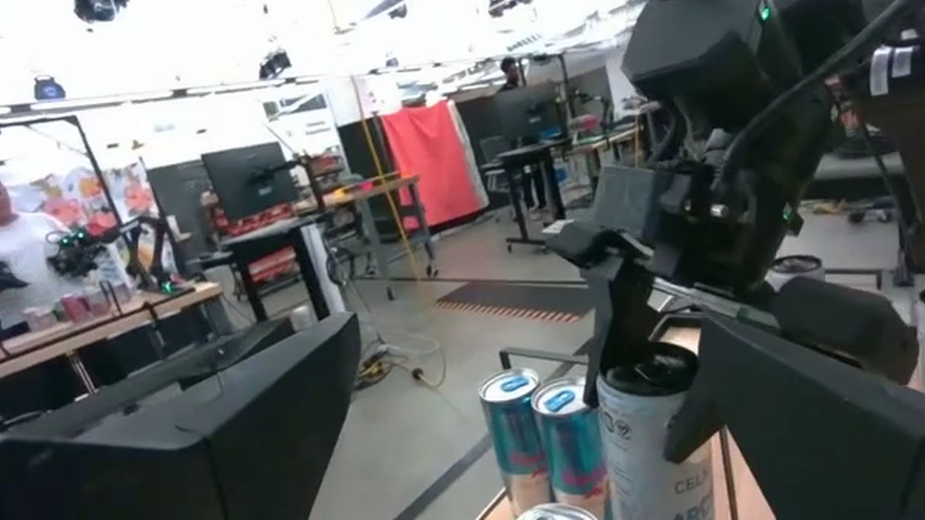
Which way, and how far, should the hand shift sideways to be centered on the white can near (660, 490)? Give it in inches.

3.1 in to the right

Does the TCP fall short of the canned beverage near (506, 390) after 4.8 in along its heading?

yes

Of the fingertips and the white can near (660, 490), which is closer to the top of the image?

the fingertips

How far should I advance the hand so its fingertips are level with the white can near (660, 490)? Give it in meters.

0.099 m

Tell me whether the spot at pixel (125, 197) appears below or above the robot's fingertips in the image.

above

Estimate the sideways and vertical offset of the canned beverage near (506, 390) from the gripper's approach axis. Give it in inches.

0.2 in to the right, then 7.5 in down

